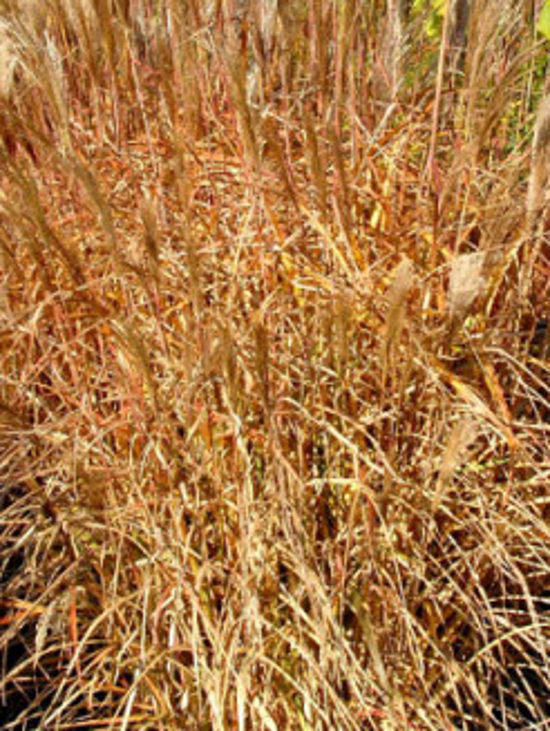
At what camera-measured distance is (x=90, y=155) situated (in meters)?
2.79

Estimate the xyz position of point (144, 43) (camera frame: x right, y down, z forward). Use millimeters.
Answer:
(-324, -801, 2811)

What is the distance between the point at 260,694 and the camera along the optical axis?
2111mm

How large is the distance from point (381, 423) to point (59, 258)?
2.63 ft

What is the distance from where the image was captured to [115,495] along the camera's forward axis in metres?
2.26

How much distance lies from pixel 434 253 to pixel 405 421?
0.35 metres

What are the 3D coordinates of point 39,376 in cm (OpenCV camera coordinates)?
(-55, 3, 261)

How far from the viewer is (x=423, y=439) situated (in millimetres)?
2189

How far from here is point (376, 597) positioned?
221 centimetres

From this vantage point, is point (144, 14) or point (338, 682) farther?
point (144, 14)

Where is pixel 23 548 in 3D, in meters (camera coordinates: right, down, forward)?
(-0.56, 0.41, 2.48)

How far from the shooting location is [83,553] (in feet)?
7.43

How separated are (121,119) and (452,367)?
109 centimetres

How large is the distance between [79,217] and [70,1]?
502 mm

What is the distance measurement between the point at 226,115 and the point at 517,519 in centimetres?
121

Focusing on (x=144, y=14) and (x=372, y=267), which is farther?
(x=144, y=14)

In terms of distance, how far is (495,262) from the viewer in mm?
2309

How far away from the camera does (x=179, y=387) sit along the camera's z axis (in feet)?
7.37

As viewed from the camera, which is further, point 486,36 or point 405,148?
point 405,148

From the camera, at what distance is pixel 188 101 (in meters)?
2.61

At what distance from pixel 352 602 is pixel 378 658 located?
20cm
